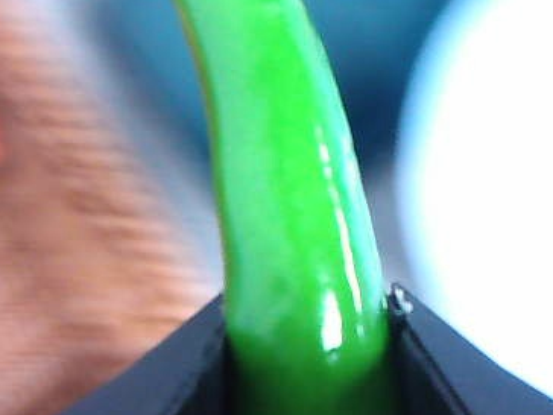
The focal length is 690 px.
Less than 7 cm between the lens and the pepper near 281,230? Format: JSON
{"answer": false}
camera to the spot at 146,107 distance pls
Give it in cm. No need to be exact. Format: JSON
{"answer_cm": 35}
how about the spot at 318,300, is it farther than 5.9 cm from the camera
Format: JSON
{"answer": true}
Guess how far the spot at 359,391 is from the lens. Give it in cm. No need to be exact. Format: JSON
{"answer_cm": 11}
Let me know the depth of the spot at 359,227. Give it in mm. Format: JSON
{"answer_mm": 111}
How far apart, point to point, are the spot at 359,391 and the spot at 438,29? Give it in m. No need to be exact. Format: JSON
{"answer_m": 0.32}
